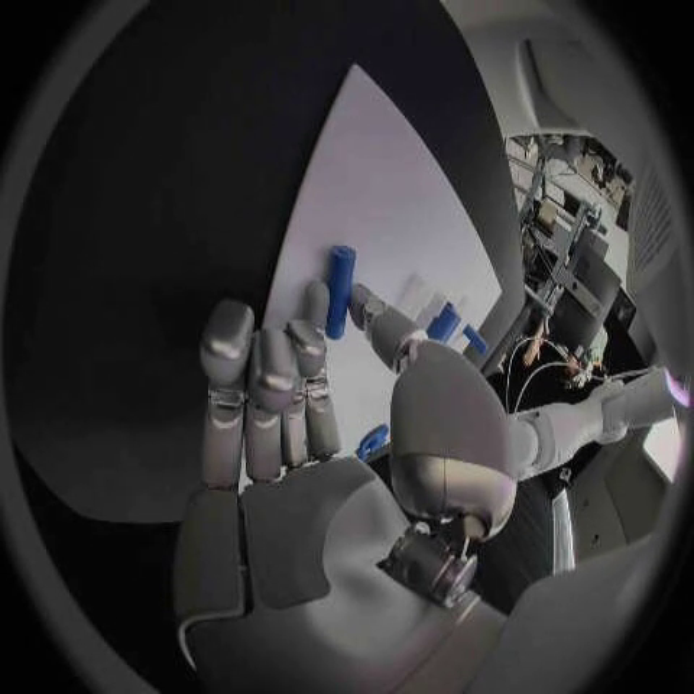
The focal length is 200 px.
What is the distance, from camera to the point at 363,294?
12.1 centimetres

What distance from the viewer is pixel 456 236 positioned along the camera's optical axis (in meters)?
0.15

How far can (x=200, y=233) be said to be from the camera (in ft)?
0.24

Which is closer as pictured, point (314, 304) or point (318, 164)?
point (318, 164)

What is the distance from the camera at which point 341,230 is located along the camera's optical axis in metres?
0.10

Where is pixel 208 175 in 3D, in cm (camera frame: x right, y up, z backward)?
(-5.9, 6.0, -6.1)

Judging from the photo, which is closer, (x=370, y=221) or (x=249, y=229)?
(x=249, y=229)

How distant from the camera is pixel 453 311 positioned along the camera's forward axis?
0.17 m

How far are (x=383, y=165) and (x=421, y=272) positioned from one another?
8.5 centimetres

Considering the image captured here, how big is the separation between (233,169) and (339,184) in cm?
5.2

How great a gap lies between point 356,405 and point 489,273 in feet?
0.79

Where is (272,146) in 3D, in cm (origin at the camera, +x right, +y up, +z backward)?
(-3.1, 7.3, -6.7)

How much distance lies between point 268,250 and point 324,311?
0.147 feet

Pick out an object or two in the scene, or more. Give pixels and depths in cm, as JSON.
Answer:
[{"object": "long blue block", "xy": [339, 289], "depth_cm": 11.7}]

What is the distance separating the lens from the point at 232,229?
80 mm

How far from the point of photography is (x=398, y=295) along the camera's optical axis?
15.8 cm

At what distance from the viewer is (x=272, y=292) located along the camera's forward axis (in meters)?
0.10
